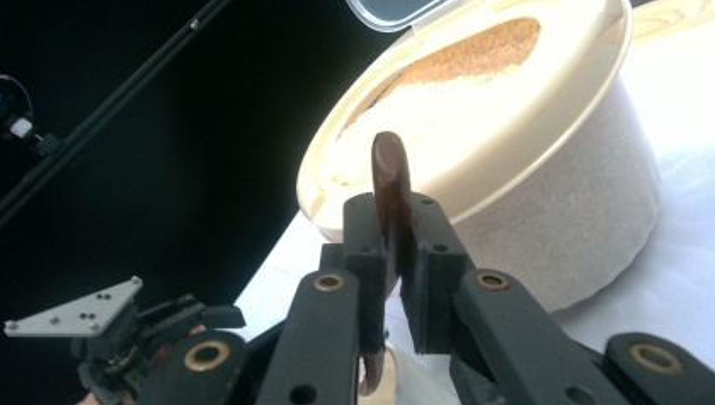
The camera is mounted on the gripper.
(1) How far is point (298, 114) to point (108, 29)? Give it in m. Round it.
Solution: Roughly 0.60 metres.
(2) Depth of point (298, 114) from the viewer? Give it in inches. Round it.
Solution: Roughly 52 inches.
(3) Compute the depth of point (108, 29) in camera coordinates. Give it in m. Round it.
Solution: Roughly 1.00 metres.
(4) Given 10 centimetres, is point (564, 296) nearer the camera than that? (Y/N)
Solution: N.
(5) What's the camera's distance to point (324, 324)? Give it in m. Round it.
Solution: Roughly 0.06 metres.
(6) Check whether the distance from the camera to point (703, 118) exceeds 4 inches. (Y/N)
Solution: Y.
